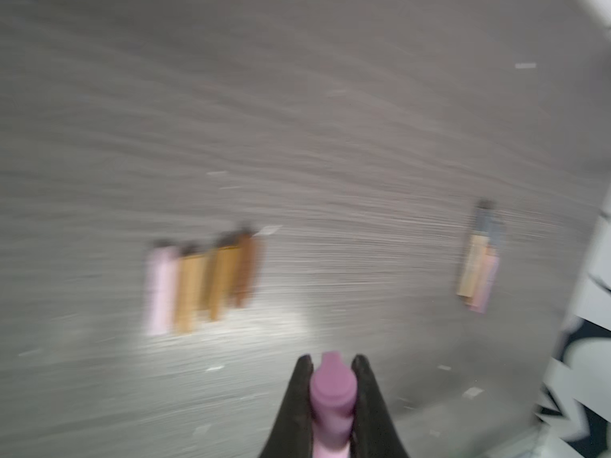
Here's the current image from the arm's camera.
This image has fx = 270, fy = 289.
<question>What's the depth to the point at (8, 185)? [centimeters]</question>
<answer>Roughly 16.3 cm.</answer>
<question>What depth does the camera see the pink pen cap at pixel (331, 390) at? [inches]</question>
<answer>That's 2.8 in.</answer>
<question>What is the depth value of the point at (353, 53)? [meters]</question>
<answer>The depth is 0.218 m.</answer>
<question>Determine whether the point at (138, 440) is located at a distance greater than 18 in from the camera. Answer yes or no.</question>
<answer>no</answer>
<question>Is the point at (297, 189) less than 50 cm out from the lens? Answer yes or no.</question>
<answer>yes</answer>
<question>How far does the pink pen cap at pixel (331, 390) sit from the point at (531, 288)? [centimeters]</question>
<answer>My estimate is 52.2 cm.</answer>
